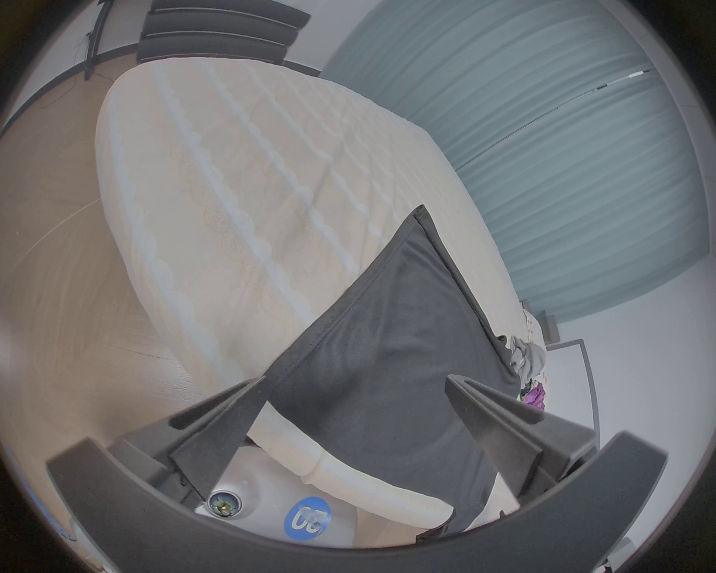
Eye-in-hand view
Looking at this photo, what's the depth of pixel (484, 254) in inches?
27.4 inches.
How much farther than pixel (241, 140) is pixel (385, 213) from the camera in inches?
4.8 inches.
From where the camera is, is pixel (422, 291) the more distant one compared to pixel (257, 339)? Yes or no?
Yes.
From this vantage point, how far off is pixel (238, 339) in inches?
4.8 inches.
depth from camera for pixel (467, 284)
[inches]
15.7 inches.
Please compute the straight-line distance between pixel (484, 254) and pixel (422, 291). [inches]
24.1 inches.
